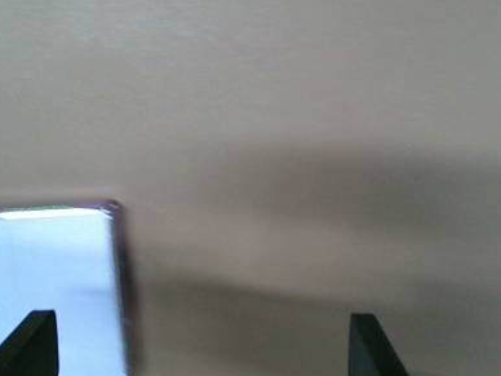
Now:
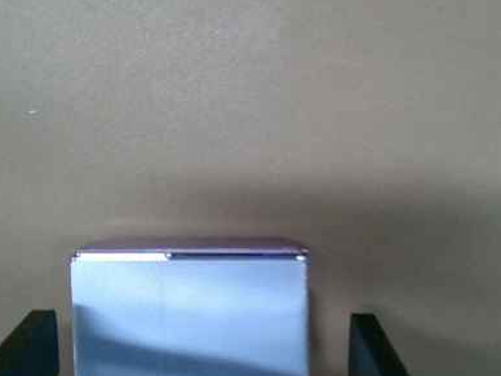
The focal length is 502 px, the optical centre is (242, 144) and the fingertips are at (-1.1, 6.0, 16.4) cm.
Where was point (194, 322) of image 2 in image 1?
[35, 272]
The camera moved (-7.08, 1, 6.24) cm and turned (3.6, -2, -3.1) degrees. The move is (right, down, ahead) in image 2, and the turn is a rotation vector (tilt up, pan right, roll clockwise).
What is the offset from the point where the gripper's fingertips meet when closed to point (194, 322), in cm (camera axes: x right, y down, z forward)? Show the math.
Same point in image 1: (35, 272)
Lens distortion: small
Corrected for the turn = (35, 272) rotated by (-3.6, 2, 3.1) degrees = (44, 293)
Shift in x = 44 - 194 = -150 px
Pixels from centre = 44 - 242 = -198 px
Depth = (focal length · move right - pixels from centre · move ahead) / shift = (502 · (-7.08) - (-198) · 6.24) / (-150) = (-3554.16 - (-1235.52)) / (-150) = -2318.64 / (-150) = 15.5 cm
Right of the camera = (x - centre x) · depth / focal length = (194 - 242) · 15.5 / 502 = -1.5 cm
Down from the camera = (y - centre y) · depth / focal length = (322 - 144) · 15.5 / 502 = 5.5 cm
Offset = (right, down, depth) - fingertips = (-1.5, 5.5, 15.5) - (-1.1, 6.0, 16.4) = (-0.4, -0.5, -0.9) cm
If I closed now, would that point be between the fingertips? yes
